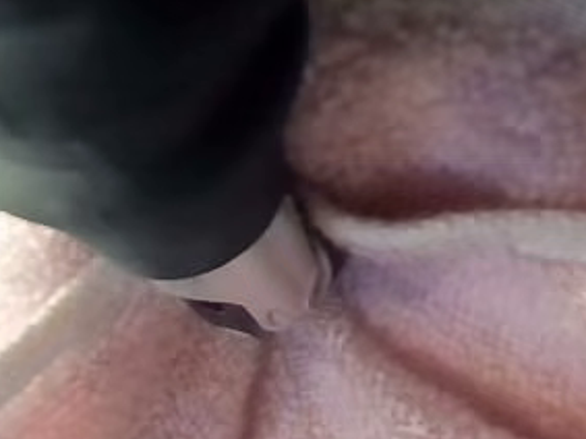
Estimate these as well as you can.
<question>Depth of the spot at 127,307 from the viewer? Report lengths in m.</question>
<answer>The depth is 0.096 m.</answer>
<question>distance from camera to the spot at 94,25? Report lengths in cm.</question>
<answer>The depth is 5.0 cm.</answer>
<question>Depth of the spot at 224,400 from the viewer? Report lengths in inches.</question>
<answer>Close to 4.0 in.</answer>
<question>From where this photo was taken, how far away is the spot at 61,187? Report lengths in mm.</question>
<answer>About 66 mm from the camera.</answer>
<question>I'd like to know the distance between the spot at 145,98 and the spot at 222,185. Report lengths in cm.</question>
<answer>Looks like 2.0 cm.</answer>
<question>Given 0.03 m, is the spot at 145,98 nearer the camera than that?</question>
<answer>No</answer>
